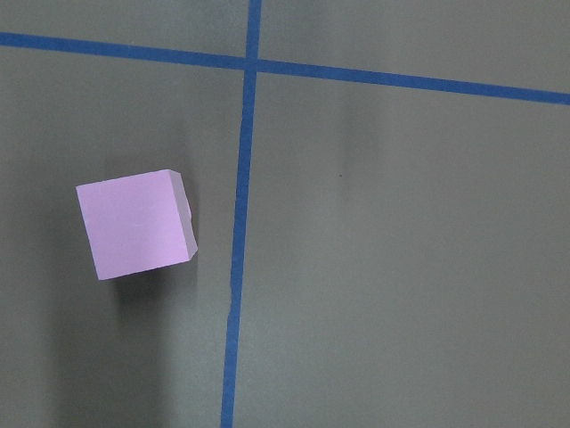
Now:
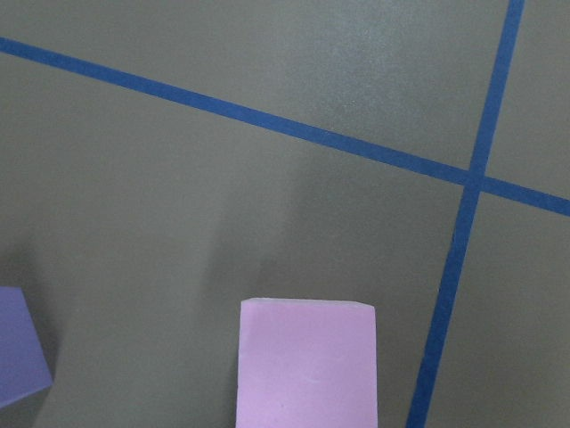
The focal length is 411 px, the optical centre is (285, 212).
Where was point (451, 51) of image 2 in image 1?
out of view
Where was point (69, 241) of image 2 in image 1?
out of view
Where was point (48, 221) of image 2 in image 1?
out of view
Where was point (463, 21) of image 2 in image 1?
out of view
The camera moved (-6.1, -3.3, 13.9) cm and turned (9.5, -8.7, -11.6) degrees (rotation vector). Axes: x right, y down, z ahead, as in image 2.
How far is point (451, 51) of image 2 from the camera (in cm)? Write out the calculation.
Match in image 1: out of view, so can't triangulate
Depth by eye ≈ 23.6 cm
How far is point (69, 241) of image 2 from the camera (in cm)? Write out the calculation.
Match in image 1: out of view, so can't triangulate
Depth by eye ≈ 22.2 cm
